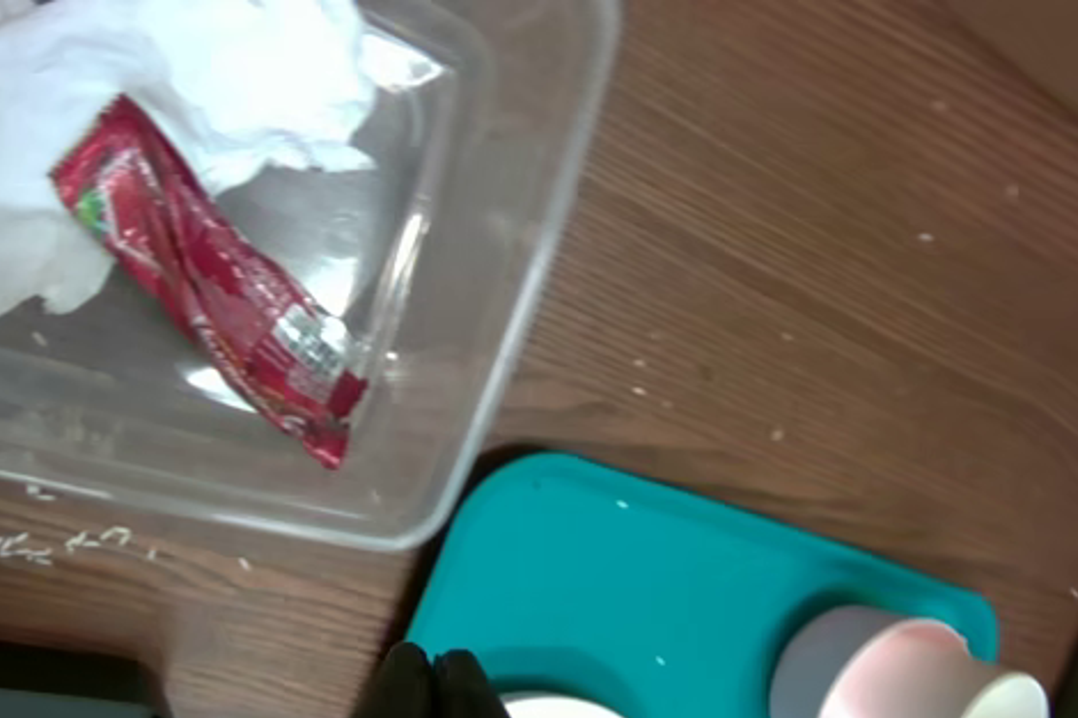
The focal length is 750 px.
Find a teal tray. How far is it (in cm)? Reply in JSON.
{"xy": [627, 595], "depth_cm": 39.8}
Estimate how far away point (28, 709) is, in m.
0.304
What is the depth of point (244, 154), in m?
0.262
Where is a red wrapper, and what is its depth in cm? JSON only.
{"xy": [280, 347], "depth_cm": 27.8}
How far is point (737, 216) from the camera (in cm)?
37.1
